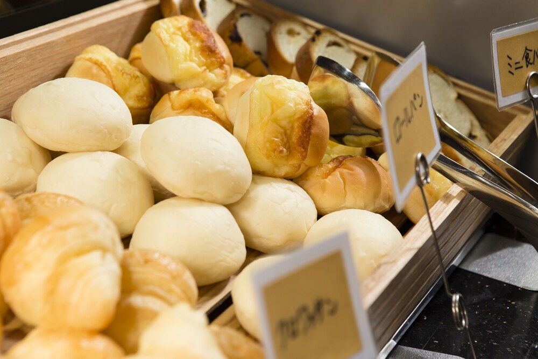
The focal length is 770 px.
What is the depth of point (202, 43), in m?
0.594
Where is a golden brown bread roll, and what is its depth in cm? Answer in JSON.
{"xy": [281, 127], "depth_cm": 51.2}
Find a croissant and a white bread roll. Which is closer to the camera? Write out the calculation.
Croissant: pixel (148, 293), depth ≈ 40.4 cm
White bread roll: pixel (73, 115), depth ≈ 48.3 cm
Depths: 40.4 < 48.3
Closer: croissant
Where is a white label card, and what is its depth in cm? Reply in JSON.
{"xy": [408, 121], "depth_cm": 42.8}
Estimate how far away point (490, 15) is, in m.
0.655
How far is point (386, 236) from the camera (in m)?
0.487
